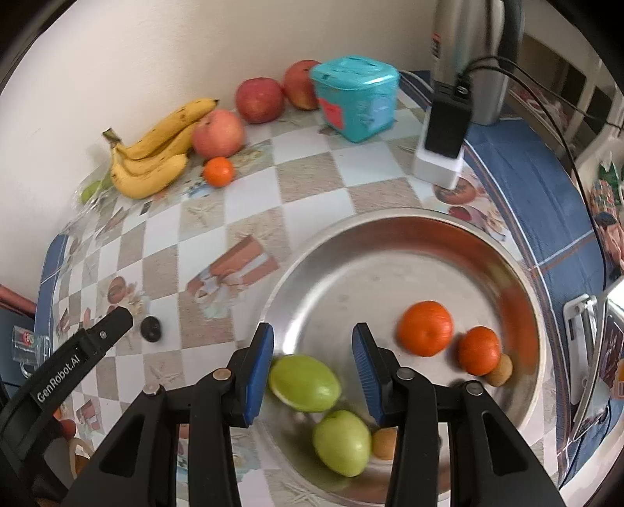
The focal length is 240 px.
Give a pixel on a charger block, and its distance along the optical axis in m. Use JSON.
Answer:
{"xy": [443, 148], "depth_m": 0.179}

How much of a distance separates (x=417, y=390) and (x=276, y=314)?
0.411 ft

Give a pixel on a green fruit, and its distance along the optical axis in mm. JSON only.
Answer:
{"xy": [304, 383], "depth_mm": 142}

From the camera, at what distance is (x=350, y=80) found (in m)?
0.174

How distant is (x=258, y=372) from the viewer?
82 mm

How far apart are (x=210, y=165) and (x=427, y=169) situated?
0.766 feet

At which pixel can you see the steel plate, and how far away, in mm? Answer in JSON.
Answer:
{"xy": [371, 254], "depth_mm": 191}

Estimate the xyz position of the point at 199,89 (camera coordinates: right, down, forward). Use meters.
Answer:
(-0.187, -0.298, 0.285)

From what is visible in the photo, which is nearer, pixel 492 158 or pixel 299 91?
pixel 492 158

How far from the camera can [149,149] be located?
28.1cm

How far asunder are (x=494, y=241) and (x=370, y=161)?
152 millimetres

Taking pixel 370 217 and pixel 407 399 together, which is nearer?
pixel 407 399

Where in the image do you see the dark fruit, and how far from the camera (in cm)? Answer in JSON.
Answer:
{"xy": [151, 330], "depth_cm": 19.9}

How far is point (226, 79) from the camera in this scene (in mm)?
283

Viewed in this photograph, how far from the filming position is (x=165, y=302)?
0.227 metres

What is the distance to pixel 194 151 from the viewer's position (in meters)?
0.317

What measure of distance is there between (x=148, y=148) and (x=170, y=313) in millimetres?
269

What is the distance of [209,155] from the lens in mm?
262

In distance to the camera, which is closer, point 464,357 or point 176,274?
point 464,357

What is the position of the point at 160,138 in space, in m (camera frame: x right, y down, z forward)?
(-0.232, -0.200, 0.275)

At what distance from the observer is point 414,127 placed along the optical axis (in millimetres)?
246

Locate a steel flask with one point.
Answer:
(468, 59)
